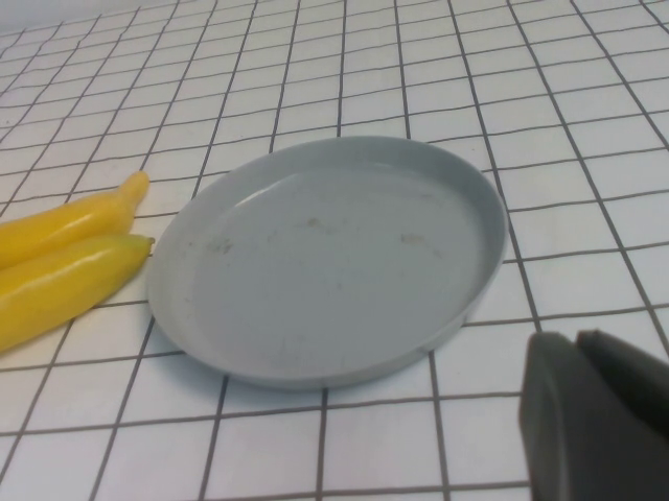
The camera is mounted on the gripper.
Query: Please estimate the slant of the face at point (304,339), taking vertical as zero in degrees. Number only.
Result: 89
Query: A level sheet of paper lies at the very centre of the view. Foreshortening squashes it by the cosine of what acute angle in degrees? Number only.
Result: 49
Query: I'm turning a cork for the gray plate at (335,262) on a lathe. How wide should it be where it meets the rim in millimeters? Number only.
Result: 187
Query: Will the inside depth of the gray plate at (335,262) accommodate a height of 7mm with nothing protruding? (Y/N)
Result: Y
